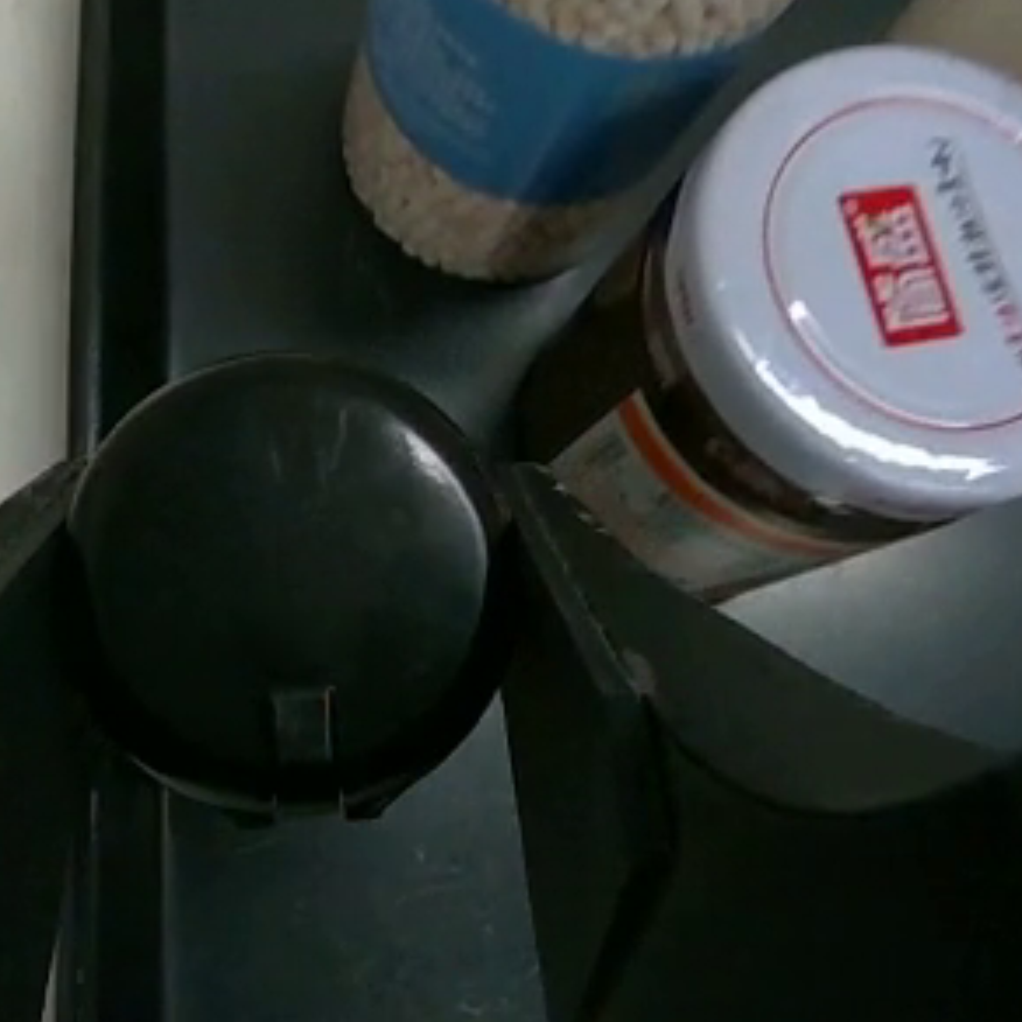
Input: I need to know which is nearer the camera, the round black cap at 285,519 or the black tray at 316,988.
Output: The round black cap is nearer the lens.
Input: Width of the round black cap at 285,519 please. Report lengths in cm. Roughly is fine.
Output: About 3 centimetres.
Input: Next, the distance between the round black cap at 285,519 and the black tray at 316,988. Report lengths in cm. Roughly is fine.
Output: Around 14 centimetres.
